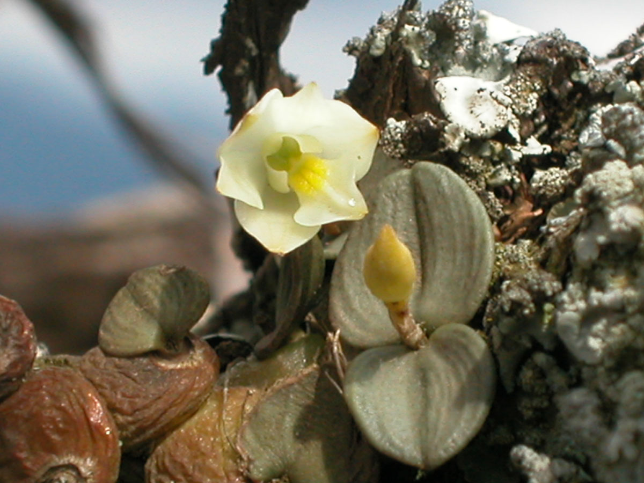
Question: How wide does the heart-shaped leaf located at (432,248) measure? (in cm)
Answer: 1.2

Question: For my lab report, what is the width of the white orchid flower located at (295,166)? (in cm)
Answer: 1.3

Question: What's the real length of the pair of leaves located at (440,298), longest dimension? (in cm)
Answer: 2.4

